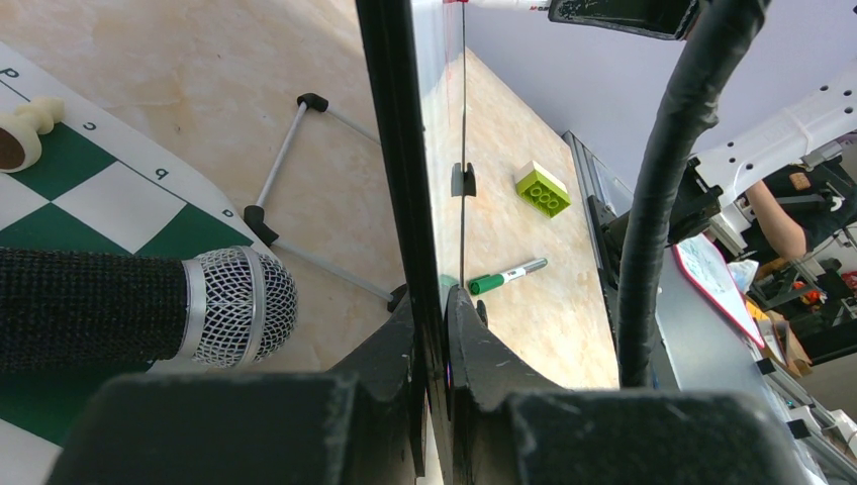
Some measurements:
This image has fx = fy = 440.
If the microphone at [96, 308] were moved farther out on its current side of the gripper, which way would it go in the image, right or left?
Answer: left
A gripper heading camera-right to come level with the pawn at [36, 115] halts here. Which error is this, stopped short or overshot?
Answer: overshot
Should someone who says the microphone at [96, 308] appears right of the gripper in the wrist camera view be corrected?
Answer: yes
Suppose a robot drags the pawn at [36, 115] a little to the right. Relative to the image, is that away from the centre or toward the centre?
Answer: toward the centre
